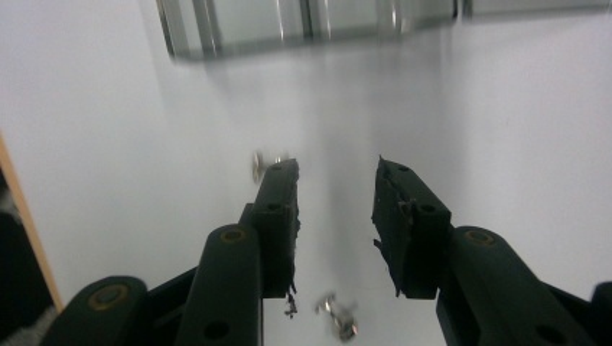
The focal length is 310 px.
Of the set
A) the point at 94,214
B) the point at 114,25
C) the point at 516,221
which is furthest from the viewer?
the point at 516,221

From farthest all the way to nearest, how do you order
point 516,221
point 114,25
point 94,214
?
point 516,221, point 94,214, point 114,25

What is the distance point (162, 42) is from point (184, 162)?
2.56 inches

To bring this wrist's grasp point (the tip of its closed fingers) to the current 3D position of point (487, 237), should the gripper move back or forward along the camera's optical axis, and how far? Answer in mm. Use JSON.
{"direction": "back", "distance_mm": 42}

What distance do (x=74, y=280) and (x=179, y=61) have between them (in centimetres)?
14.9

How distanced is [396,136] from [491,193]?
80 mm

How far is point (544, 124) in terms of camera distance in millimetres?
200

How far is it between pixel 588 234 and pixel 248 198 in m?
0.242

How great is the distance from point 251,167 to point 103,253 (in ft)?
0.344

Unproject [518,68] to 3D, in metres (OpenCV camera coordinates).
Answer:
(0.129, -0.063, 0.189)

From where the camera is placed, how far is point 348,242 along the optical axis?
20.5 centimetres

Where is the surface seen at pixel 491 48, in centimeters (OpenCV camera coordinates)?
(11.0, -7.3, 18.4)

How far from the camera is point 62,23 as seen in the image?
0.157 meters

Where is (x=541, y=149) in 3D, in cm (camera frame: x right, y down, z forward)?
(15.5, -1.5, 20.4)

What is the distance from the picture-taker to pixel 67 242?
0.609 feet

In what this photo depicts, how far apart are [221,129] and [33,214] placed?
0.119 m

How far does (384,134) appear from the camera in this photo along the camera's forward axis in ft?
0.623

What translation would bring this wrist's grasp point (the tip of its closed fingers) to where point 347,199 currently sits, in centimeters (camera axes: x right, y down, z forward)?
(1.7, 1.0, 8.5)

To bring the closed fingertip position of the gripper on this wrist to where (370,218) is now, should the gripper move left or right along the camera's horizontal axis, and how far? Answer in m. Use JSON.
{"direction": "right", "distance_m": 0.033}

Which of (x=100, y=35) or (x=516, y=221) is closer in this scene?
(x=100, y=35)

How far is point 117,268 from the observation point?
193 mm

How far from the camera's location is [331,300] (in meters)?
0.214

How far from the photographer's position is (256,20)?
166 millimetres

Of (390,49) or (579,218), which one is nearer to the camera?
(390,49)

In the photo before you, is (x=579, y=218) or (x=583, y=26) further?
(x=579, y=218)

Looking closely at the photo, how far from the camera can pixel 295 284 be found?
0.685 ft

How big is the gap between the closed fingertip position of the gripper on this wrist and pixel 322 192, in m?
0.082
